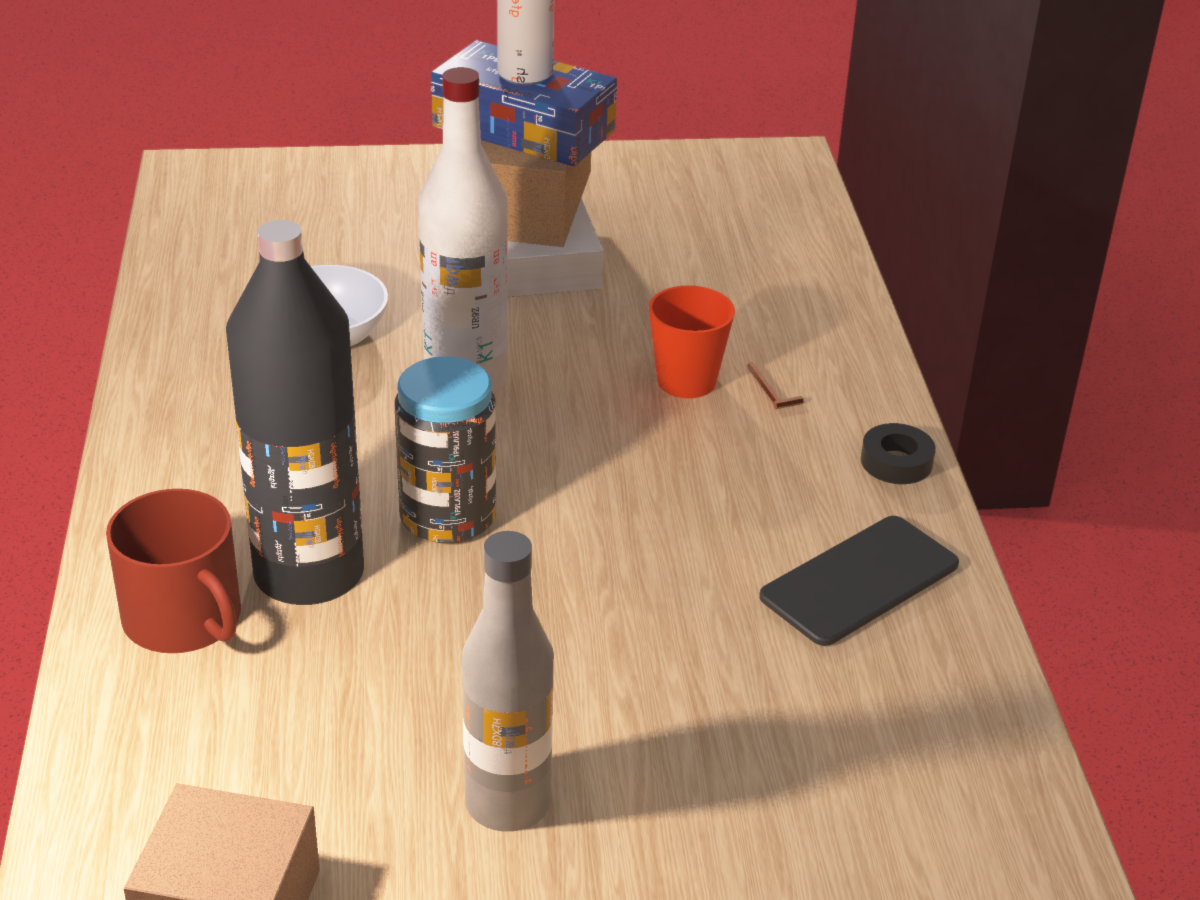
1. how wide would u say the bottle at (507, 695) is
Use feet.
0.2
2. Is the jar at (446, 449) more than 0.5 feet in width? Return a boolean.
False
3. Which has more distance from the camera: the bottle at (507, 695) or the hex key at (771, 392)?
hex key
